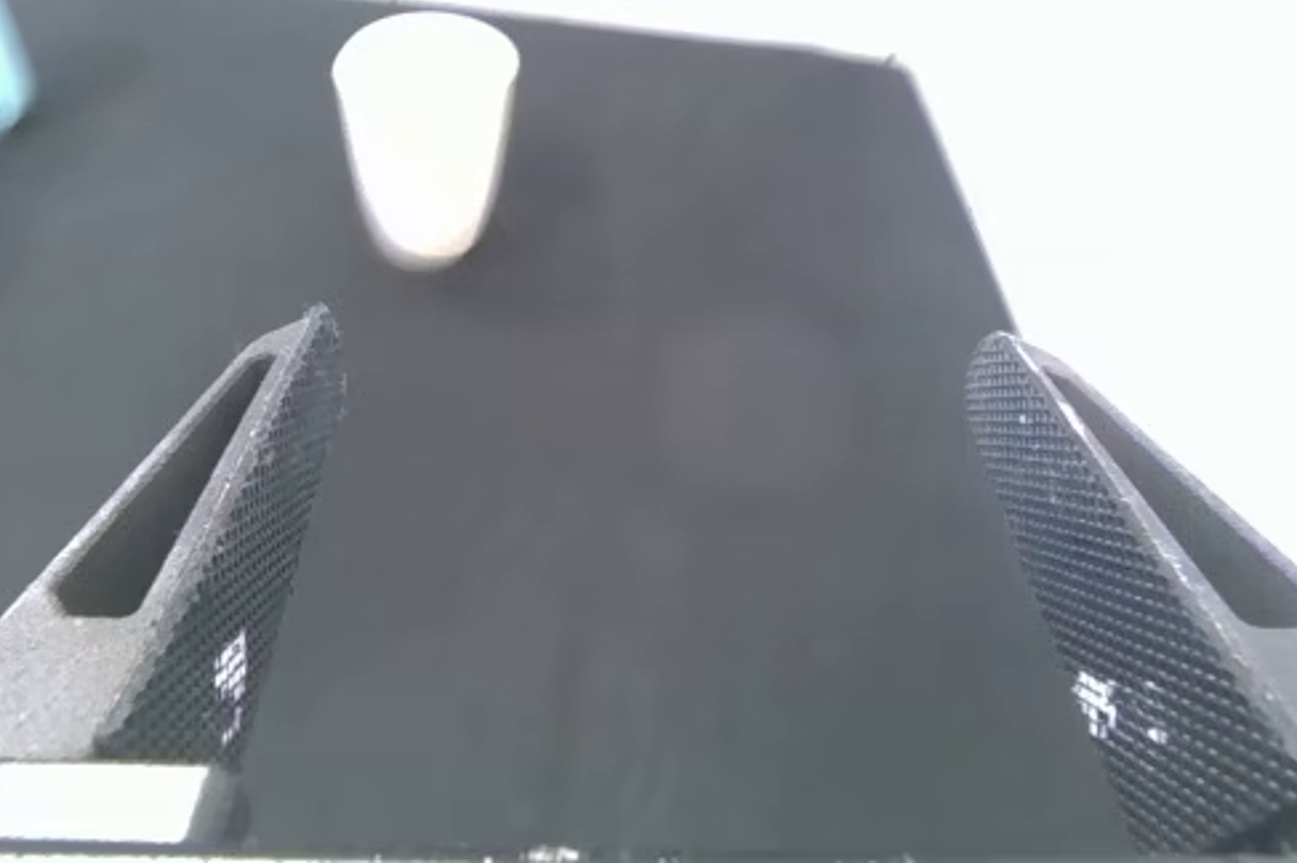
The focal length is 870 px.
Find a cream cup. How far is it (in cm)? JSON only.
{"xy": [424, 131], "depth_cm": 38.9}
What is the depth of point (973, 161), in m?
0.597
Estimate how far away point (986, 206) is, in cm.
56.6
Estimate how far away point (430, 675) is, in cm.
31.7
